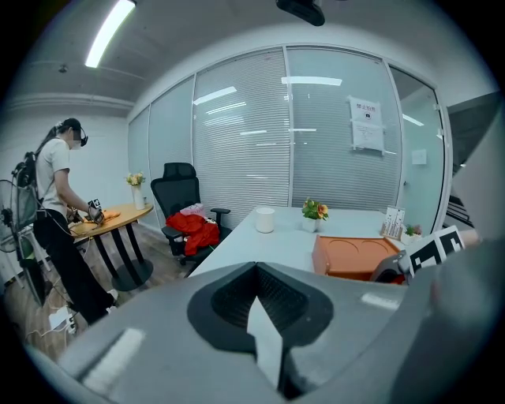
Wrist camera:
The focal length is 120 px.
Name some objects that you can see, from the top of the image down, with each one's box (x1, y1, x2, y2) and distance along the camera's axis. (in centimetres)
black office chair: [151, 163, 231, 275]; 104.3 cm
potted flower plant: [301, 198, 329, 232]; 44.9 cm
pink cloth: [180, 203, 205, 218]; 109.3 cm
white cylindrical container: [256, 208, 275, 233]; 49.1 cm
red cloth: [166, 212, 219, 256]; 90.0 cm
white flower vase: [302, 217, 320, 233]; 47.9 cm

